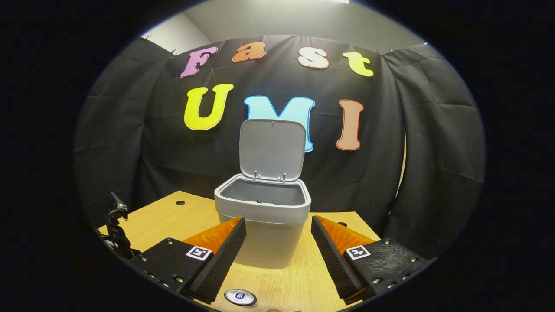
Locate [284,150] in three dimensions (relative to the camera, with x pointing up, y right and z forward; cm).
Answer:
(3.3, 1.5, 40.0)

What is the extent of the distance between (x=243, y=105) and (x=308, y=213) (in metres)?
0.606

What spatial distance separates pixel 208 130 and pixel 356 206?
0.960m

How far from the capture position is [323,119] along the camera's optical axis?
0.610 m

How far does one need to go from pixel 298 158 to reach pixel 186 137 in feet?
2.088

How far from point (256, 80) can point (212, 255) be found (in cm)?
76.2

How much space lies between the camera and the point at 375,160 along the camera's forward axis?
63.4 cm

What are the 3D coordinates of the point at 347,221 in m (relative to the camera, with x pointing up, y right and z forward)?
(-0.356, 0.346, 0.581)

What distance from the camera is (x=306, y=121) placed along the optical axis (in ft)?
1.973

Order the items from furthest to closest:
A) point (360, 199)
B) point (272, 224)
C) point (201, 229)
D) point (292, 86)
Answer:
point (360, 199) > point (292, 86) > point (201, 229) > point (272, 224)

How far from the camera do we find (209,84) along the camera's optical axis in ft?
1.961

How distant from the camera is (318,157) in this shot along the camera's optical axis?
0.648m

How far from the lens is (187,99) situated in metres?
0.602

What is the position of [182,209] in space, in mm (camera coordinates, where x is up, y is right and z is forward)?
(-269, -469, 510)

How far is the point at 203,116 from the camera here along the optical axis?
619 mm

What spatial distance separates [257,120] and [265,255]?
397 millimetres

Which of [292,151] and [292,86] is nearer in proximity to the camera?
[292,151]

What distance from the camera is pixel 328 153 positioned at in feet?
2.120

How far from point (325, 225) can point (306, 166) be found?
54.5 centimetres

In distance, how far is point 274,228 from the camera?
0.735 ft

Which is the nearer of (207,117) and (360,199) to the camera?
(207,117)

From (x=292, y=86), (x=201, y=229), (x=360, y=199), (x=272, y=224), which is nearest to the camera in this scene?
(x=272, y=224)

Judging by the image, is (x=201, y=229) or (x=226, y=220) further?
(x=201, y=229)
